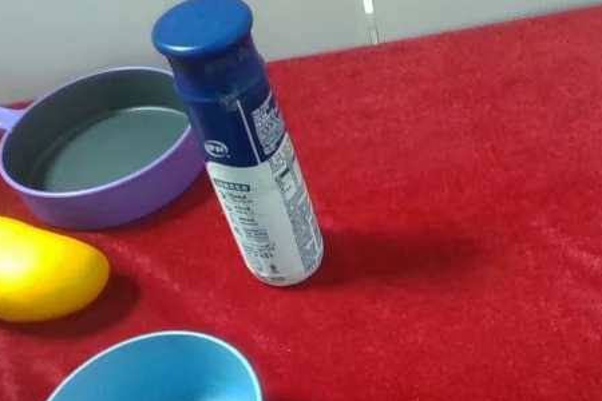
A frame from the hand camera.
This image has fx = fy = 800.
Question: The bottle width?
Answer: 1.8 inches

Question: Whats the length of the bottle
Answer: 7.0 inches

Question: Camera-to-bottle range?
Answer: 16.6 inches

